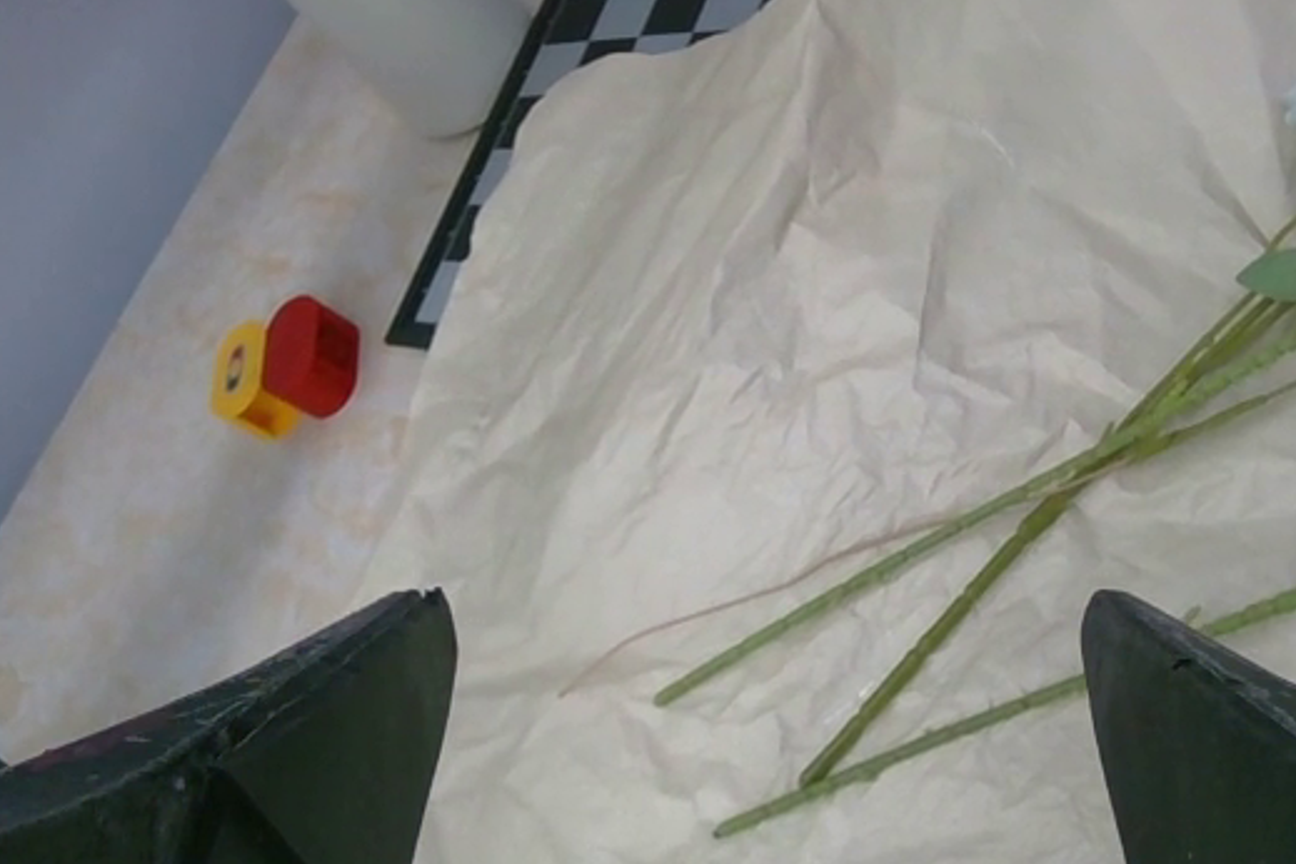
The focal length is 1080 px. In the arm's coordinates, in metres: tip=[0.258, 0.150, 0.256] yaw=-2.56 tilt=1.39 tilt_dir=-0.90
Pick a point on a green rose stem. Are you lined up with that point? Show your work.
Green rose stem: at (1217, 365)
Spot straight below the gripper: (1089, 859)
Offset right in the image ≈ 0.068 m
Offset up in the image ≈ 0.155 m
Image right, in the arm's axes = (cos(yaw), sin(yaw)) = (cos(-2.56), sin(-2.56)) = (-0.836, -0.549)
Image up, in the arm's axes = (-sin(yaw), cos(yaw)) = (0.549, -0.836)
Move = offset right × image right + offset up × image up = 0.068 × (-0.836, -0.549) + 0.155 × (0.549, -0.836) = (0.028, -0.167) m
New position = tip + move = (0.258, 0.150) + (0.028, -0.167) = (0.286, -0.017) m
Length of the move = √(0.028² + (-0.167)²) = 0.169 m
Lined up (within 0.02 m)? 0.169 ≥ 0.02, so no
